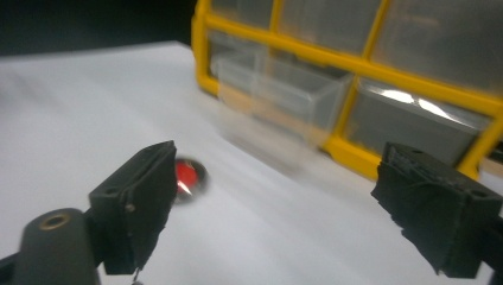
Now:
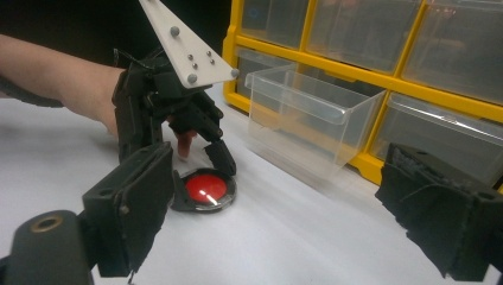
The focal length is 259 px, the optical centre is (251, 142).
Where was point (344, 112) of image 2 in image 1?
[312, 100]
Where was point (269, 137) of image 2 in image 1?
[240, 124]
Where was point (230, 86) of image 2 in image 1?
[202, 68]
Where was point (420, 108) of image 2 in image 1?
[388, 93]
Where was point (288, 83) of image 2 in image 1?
[259, 69]
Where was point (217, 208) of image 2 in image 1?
[189, 198]
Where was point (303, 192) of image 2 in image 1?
[275, 179]
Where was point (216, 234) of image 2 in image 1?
[185, 227]
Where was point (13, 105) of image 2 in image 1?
out of view
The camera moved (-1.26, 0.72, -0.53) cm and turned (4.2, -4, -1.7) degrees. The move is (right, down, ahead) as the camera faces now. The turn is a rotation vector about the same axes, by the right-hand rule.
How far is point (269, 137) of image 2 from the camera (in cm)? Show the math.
In image 1: (240, 124)
Lens distortion: small
Without the rotation = (240, 124) rotated by (-4.2, 4, 1.7) degrees = (258, 143)
Disparity in x = 258 - 269 = -11 px
Pixels from centre = 258 - 251 = 7 px
Depth = (focal length * move right - pixels from centre * move ahead) / disparity = (259 * (-1.26) - 7 * (-0.53)) / (-11) = (-326.34 - (-3.71)) / (-11) = -322.63 / (-11) = 29.3 cm
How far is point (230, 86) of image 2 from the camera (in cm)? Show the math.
In image 1: (202, 68)
Lens distortion: small
Without the rotation = (202, 68) rotated by (-4.2, 4, 1.7) degrees = (223, 88)
Disparity in x = 223 - 230 = -7 px, too small to triangulate
Depth by eye: about 44.4 cm
